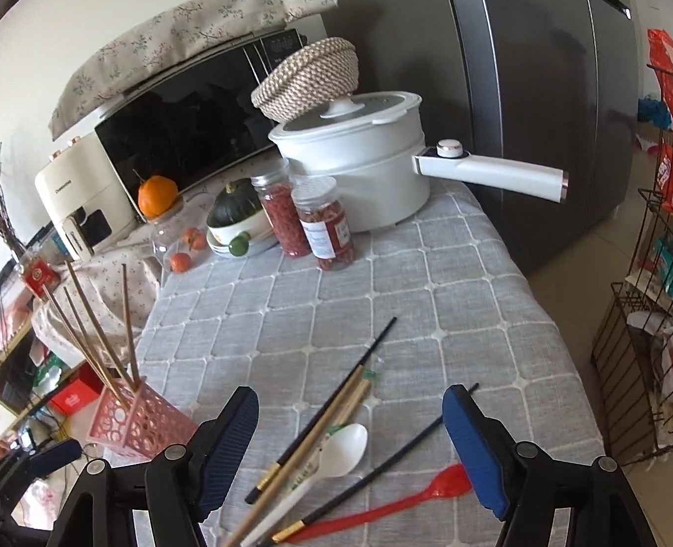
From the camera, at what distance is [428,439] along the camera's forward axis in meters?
0.222

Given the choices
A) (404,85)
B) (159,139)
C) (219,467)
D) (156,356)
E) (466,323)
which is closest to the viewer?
(219,467)

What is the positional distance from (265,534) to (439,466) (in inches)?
6.48

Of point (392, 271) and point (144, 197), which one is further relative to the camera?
point (144, 197)

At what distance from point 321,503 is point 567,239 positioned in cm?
87.3

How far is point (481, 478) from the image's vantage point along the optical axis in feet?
0.211

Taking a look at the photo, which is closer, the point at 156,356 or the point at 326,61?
the point at 326,61

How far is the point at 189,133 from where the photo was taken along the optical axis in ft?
1.698

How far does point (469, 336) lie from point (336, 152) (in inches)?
10.67

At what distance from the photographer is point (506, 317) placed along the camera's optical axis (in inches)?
11.25

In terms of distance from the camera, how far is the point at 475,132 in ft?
1.527

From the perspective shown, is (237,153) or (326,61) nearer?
(326,61)

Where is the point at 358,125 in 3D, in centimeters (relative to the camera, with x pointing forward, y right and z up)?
(33.8, 2.4, 18.0)

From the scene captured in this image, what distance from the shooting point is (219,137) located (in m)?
0.551

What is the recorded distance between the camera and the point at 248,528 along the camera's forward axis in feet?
0.631

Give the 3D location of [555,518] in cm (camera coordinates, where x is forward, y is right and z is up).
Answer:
(12.6, 16.6, -18.0)

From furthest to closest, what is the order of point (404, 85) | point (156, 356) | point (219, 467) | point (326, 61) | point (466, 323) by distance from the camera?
point (404, 85) → point (156, 356) → point (326, 61) → point (466, 323) → point (219, 467)

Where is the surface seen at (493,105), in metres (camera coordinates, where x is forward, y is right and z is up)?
(0.390, 0.245, 0.280)

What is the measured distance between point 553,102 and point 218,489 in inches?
27.10

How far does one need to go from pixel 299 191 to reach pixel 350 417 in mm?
266

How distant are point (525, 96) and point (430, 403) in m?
0.504

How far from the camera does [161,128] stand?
48.4 cm

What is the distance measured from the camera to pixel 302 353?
13.14 inches
